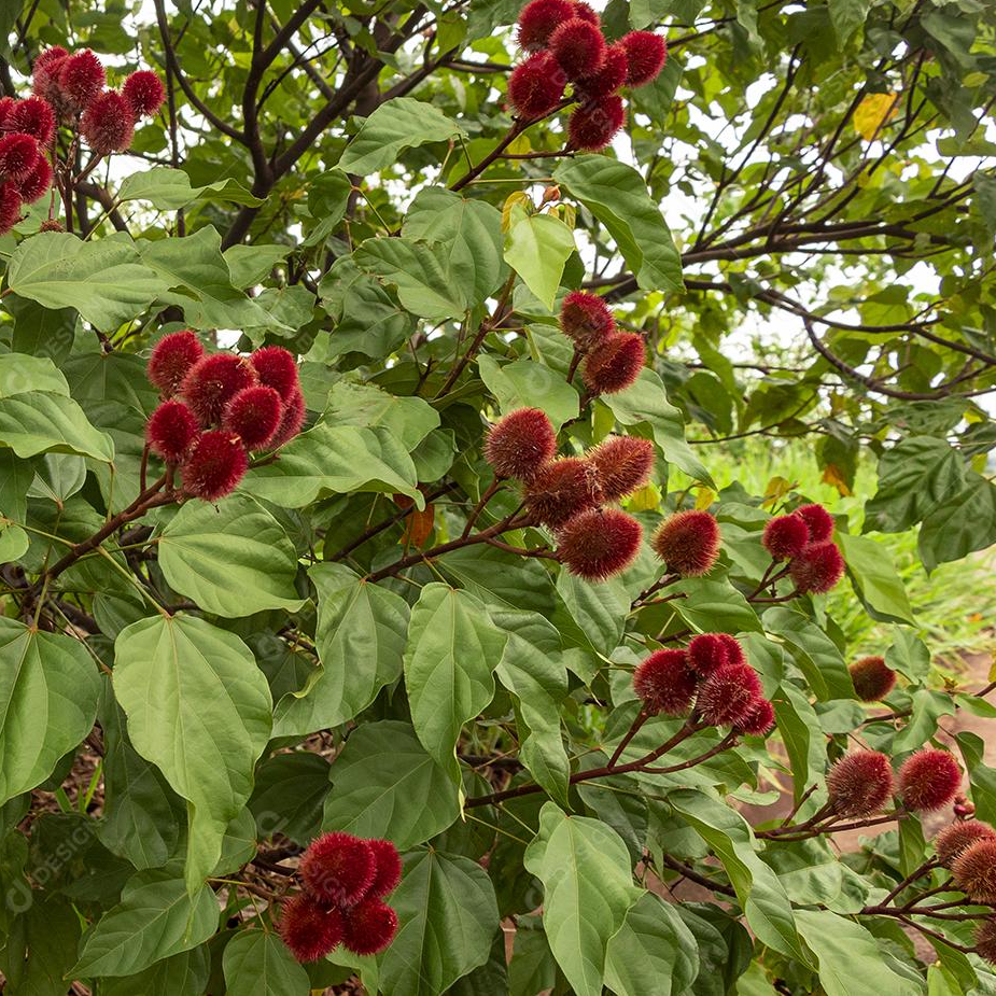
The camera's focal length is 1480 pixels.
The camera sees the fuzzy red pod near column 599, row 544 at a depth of 83.8 cm.
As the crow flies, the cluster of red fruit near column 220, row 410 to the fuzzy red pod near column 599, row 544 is 22.8 cm.
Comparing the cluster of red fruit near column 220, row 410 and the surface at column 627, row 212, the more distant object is the surface at column 627, row 212.
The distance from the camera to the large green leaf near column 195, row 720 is 74.0 cm.
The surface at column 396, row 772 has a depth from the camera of 90.9 cm.
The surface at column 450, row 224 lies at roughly 95.1 cm from the camera.
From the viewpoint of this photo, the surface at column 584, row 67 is 88.8 cm away.
